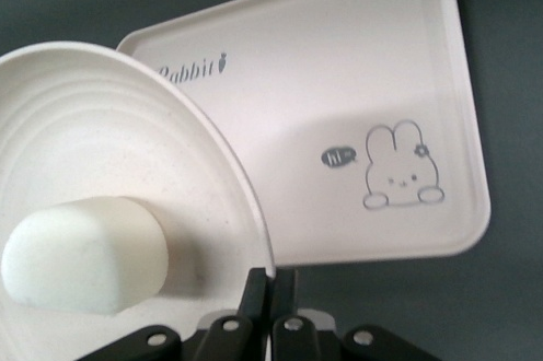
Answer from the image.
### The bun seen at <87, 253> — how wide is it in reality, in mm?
Somewhere near 43 mm.

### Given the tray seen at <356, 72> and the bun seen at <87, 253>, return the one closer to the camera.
I'd say the bun.

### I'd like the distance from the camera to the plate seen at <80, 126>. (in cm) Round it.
It's 19 cm away.

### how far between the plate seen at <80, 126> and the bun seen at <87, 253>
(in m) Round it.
My estimate is 0.06 m.

